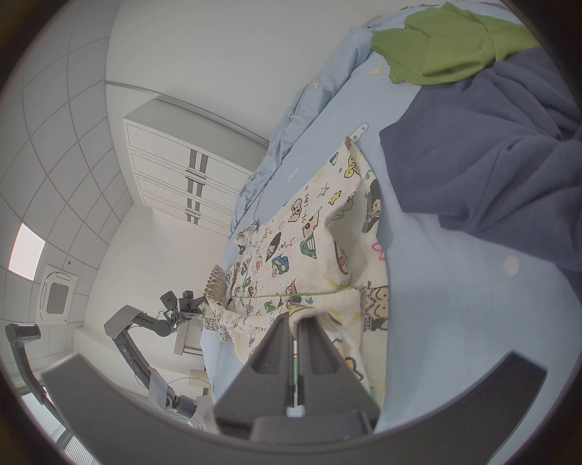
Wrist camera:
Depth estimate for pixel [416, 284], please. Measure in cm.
8.7cm.

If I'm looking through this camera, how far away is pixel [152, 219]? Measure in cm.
264.6cm.

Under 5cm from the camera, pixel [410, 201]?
No.

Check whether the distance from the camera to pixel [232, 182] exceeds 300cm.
No.

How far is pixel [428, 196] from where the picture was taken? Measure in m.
0.080m.

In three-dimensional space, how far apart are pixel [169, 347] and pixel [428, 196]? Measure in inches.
156.6in.

